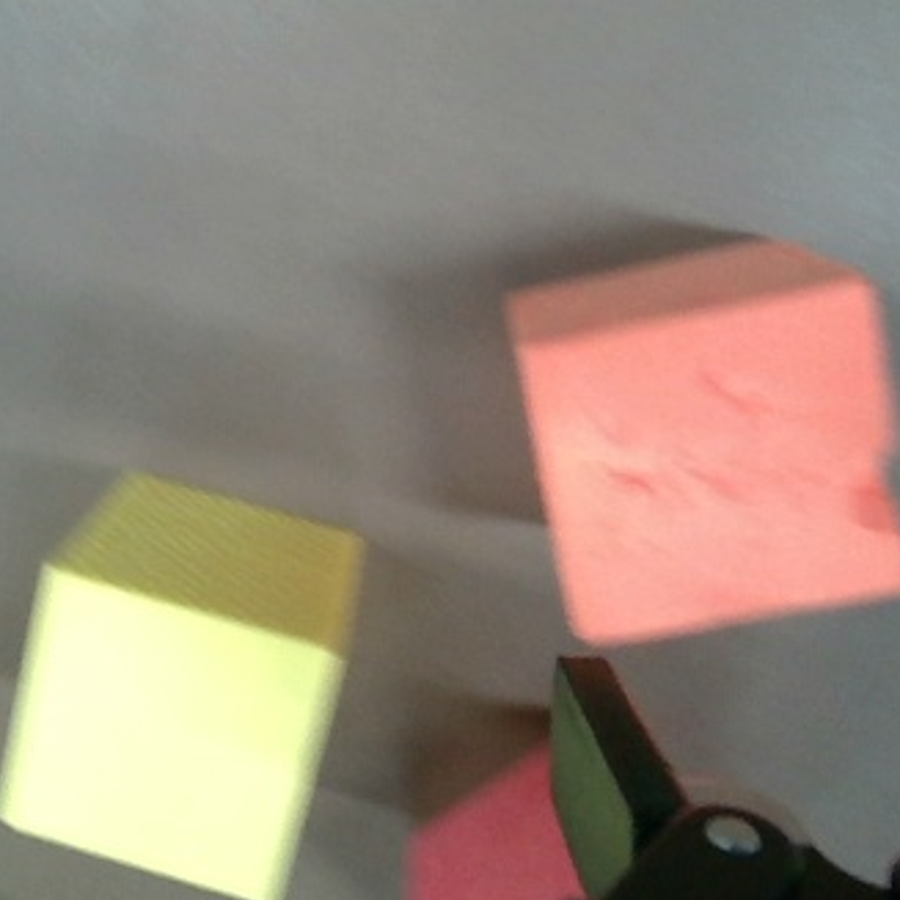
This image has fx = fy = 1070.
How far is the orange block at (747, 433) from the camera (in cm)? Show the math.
Physical size ≈ 6.4 cm
Edges: (537, 471), (892, 407)
Size in pixels = √((892 − 537)² + (471 − 407)²) = 361 px
Distance = focal length × physical size ÷ size in pixels = 1070 × 6.4 ÷ 361 = 19.0 cm
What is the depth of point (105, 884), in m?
0.300
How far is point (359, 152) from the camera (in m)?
0.251
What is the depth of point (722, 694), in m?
0.266
